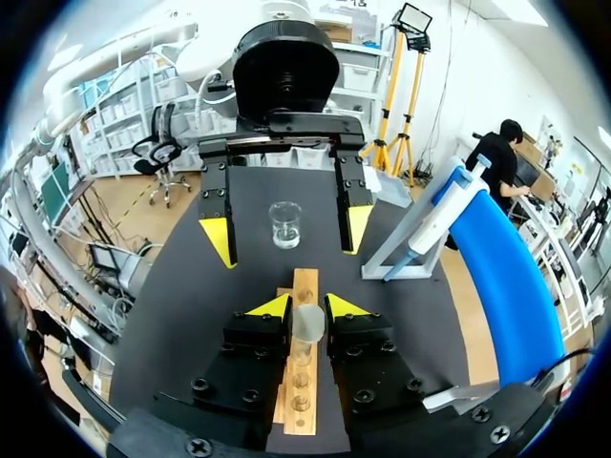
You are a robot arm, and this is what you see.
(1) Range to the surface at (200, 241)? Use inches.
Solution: 16.9 in
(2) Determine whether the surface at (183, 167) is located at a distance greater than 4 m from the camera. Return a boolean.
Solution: false
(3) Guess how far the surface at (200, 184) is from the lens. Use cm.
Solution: 193.4 cm
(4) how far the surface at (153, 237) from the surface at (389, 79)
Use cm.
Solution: 237.8 cm
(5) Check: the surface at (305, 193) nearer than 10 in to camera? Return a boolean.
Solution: false
